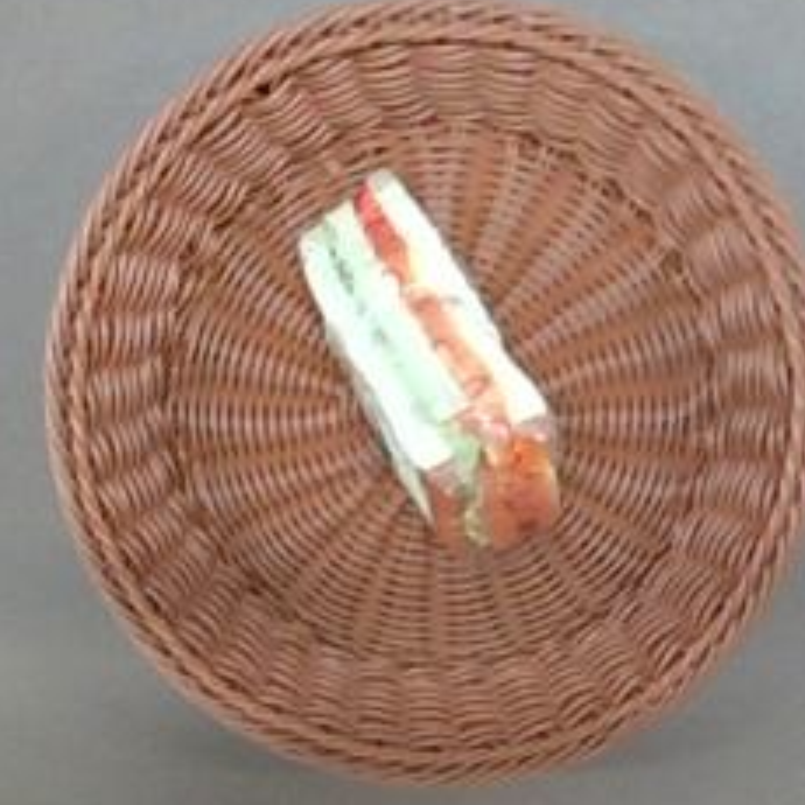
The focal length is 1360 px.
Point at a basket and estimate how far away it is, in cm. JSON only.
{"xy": [264, 554], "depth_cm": 56.6}
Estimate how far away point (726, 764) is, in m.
0.590
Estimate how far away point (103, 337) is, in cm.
51.6
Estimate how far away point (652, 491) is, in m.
0.556
